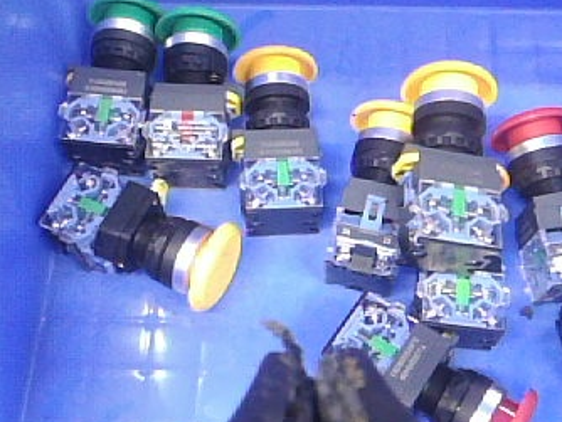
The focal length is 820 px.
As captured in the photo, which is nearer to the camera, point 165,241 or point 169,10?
point 165,241

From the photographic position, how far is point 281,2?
1.346 feet

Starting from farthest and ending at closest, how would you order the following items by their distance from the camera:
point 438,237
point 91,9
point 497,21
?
point 497,21 → point 91,9 → point 438,237

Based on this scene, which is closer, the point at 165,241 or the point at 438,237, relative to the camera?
the point at 438,237

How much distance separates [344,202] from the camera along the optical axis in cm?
33.5

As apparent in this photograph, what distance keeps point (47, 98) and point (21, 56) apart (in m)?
0.031

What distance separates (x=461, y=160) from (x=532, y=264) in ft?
0.200

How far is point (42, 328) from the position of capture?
0.348 metres

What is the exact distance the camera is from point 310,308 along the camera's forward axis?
13.75 inches

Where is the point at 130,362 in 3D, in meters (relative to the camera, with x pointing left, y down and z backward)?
(0.062, 0.063, -0.344)

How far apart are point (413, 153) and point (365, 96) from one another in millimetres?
83

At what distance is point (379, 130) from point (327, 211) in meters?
0.044

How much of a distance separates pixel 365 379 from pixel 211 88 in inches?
10.71

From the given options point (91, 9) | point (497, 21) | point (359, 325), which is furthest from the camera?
point (497, 21)

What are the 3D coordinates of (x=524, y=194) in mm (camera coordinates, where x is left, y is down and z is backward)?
(-104, -7, -349)

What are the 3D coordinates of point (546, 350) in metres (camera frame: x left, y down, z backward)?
(-0.110, 0.058, -0.338)

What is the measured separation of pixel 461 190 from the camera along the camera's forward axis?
308 millimetres

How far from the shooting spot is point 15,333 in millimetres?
326

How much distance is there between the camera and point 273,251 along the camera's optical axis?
0.362 m

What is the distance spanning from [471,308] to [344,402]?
232 millimetres

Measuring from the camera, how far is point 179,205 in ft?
1.202

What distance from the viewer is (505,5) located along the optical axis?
1.333ft

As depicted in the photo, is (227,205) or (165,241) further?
(227,205)
